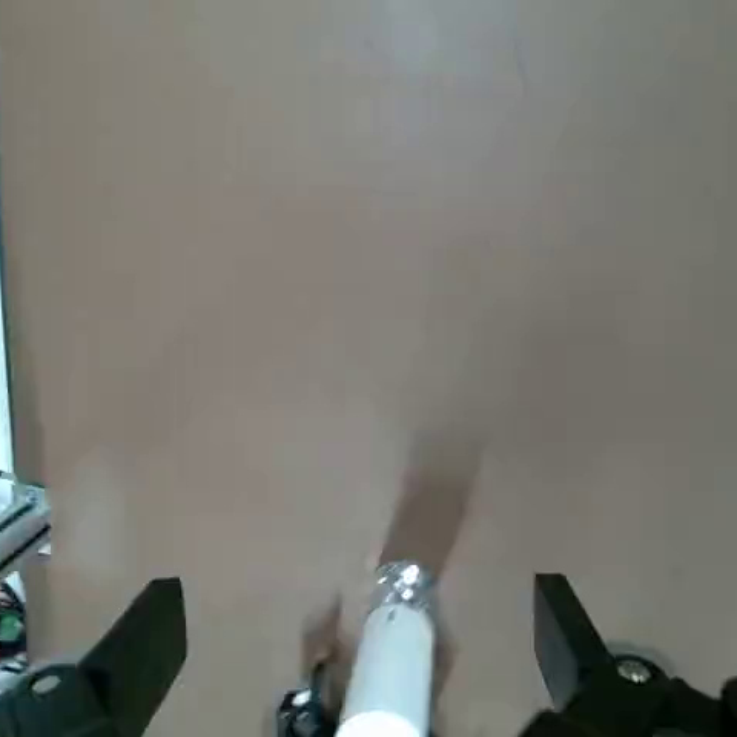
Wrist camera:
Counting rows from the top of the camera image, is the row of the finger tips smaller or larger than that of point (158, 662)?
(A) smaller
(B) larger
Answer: A
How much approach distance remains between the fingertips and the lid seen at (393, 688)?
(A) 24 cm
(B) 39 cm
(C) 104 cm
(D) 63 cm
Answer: A
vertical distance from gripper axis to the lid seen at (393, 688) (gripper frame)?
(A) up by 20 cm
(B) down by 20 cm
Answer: B
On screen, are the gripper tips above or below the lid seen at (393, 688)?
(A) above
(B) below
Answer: A
